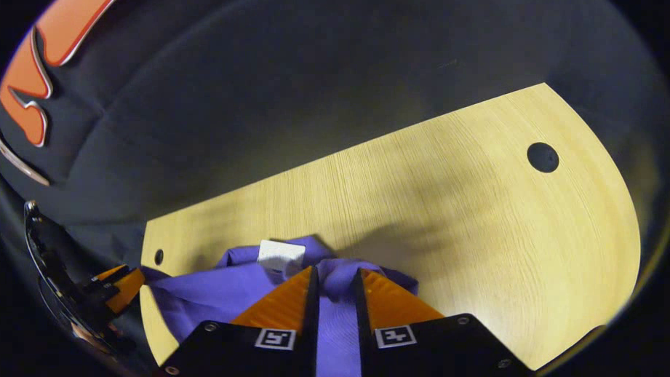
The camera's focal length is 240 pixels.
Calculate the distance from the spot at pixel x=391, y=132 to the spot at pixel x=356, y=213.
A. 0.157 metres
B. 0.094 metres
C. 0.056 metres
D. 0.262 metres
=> A
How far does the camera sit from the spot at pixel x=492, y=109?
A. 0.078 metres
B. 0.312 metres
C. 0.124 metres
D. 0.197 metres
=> B
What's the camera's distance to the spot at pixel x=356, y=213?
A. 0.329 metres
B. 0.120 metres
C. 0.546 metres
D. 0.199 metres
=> A
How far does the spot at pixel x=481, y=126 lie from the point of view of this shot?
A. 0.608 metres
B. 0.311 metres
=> B
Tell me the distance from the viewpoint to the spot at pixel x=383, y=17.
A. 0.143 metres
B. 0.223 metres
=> A
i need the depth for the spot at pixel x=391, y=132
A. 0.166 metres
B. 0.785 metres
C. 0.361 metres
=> C
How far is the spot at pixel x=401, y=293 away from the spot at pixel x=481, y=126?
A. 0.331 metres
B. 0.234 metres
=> A
